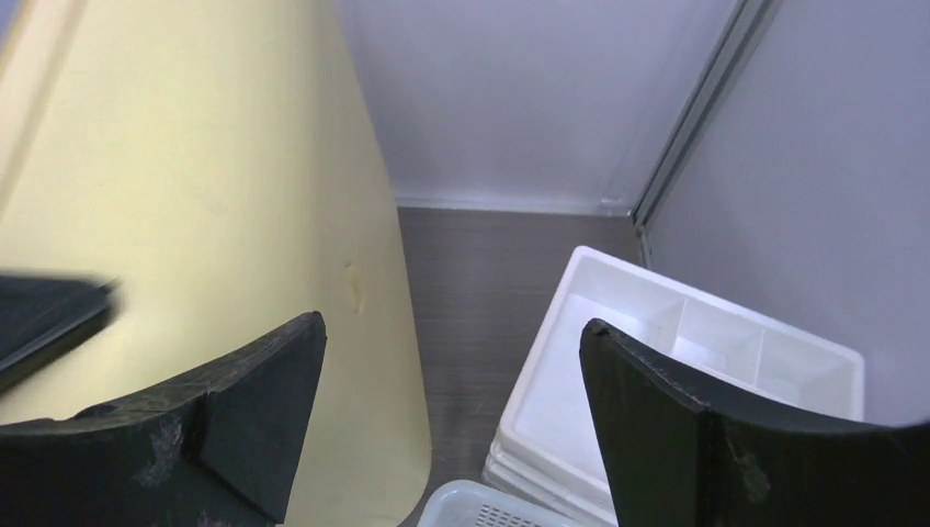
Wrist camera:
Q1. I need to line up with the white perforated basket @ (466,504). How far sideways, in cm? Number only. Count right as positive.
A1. 1.0

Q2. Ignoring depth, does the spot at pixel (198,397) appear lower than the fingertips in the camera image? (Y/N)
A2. Y

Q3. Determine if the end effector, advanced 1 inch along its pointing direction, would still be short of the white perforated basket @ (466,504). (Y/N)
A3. Y

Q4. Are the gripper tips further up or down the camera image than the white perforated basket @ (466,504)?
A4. up

